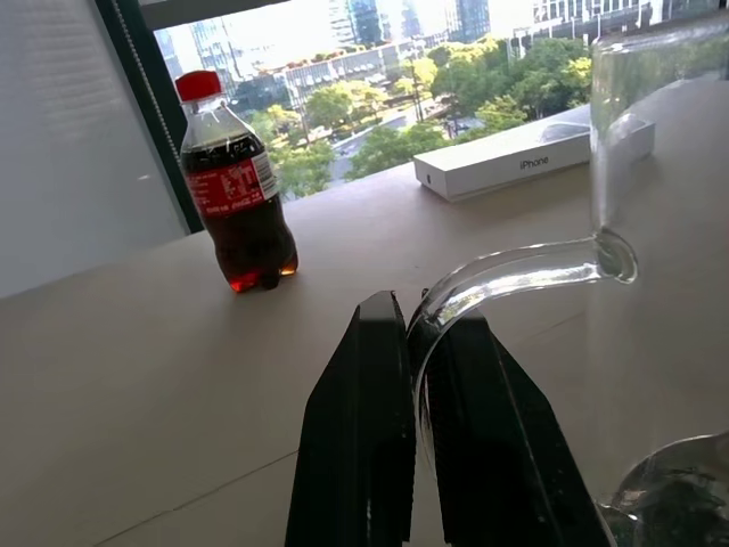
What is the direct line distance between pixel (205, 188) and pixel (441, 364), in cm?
About 26.4 cm
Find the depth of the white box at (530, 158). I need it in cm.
About 42.1 cm
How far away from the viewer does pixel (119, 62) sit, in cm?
About 59.9 cm
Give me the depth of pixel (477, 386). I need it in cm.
About 6.6 cm
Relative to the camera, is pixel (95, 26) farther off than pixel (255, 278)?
Yes
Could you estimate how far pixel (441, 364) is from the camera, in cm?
About 7.3 cm
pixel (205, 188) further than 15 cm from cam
Yes
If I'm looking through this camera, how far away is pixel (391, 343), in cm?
About 7.2 cm
